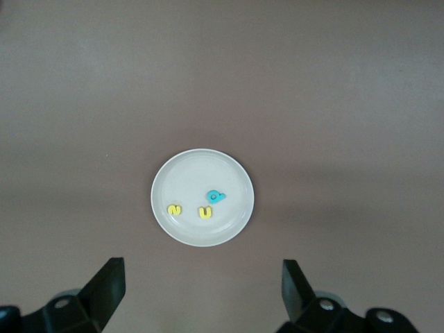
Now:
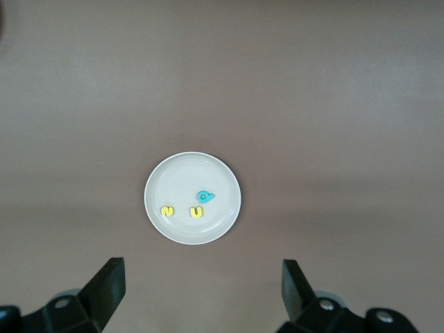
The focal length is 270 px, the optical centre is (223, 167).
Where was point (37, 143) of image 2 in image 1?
[37, 131]
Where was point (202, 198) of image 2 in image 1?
[212, 198]
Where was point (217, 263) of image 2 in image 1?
[224, 266]
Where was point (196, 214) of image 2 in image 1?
[205, 215]
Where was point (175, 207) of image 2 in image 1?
[183, 206]
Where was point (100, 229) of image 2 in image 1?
[102, 226]
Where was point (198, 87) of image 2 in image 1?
[215, 79]
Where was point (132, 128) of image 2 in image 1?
[141, 120]
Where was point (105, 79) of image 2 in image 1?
[112, 64]
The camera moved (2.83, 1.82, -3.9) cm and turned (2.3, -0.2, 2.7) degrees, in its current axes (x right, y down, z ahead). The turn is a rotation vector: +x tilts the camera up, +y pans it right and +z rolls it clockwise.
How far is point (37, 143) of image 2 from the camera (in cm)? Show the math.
In image 1: (37, 131)
Lens distortion: small
Corrected for the turn = (37, 131) rotated by (-2.3, 0.2, -2.7) degrees = (38, 151)
Shift in y = 151 − 143 = 8 px, too small to triangulate
Depth ≈ 55.3 cm
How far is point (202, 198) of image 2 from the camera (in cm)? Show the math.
In image 1: (212, 198)
Lens distortion: small
Corrected for the turn = (212, 198) rotated by (-2.3, 0.2, -2.7) degrees = (215, 209)
Shift in x = 215 − 202 = 13 px
Pixels from centre = 215 − 223 = -8 px
Depth = (focal length × move right − pixels from centre × move ahead) ÷ shift = (270 × 2.83 − (-8) × (-3.9)) ÷ 13 = (764.1 − 31.2) ÷ 13 = 732.9 ÷ 13 = 56.4 cm
